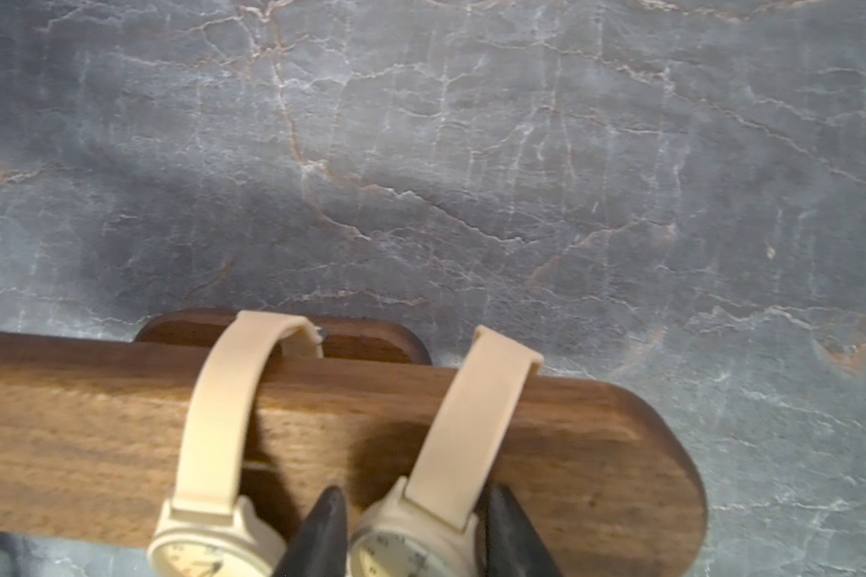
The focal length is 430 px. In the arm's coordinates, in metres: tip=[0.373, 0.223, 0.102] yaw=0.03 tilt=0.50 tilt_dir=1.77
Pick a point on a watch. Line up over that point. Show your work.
Watch: pixel (414, 566)
Where the gripper would land: (414, 515)
Error right in the picture ≈ 0.001 m
Error up in the picture ≈ -0.007 m
Picture right, in the arm's axes = (cos(yaw), sin(yaw)) = (cos(0.03), sin(0.03)) = (1.000, 0.030)
Picture up, in the arm's axes = (-sin(yaw), cos(yaw)) = (-0.030, 1.000)
Move = error right × picture right + error up × picture up = 0.001 × (1.000, 0.030) + (-0.007) × (-0.030, 1.000) = (0.001, -0.007) m
Goal = tip + move = (0.373, 0.223) + (0.001, -0.007) = (0.374, 0.216) m
Distance to move = √(0.001² + (-0.007)²) = 0.007 m
Already lined up (within 0.02 m)? 0.007 < 0.02, so yes
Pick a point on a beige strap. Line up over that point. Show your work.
Beige strap: pixel (469, 426)
Where the gripper would land: (414, 515)
Error right in the picture ≈ 0.012 m
Error up in the picture ≈ 0.020 m
Picture right, in the arm's axes = (cos(yaw), sin(yaw)) = (cos(0.03), sin(0.03)) = (1.000, 0.030)
Picture up, in the arm's axes = (-sin(yaw), cos(yaw)) = (-0.030, 1.000)
Move = error right × picture right + error up × picture up = 0.012 × (1.000, 0.030) + 0.020 × (-0.030, 1.000) = (0.011, 0.020) m
Goal = tip + move = (0.373, 0.223) + (0.011, 0.020) = (0.384, 0.243) m
Distance to move = √(0.011² + 0.020²) = 0.023 m
Already lined up (within 0.02 m)? 0.023 ≥ 0.02, so no
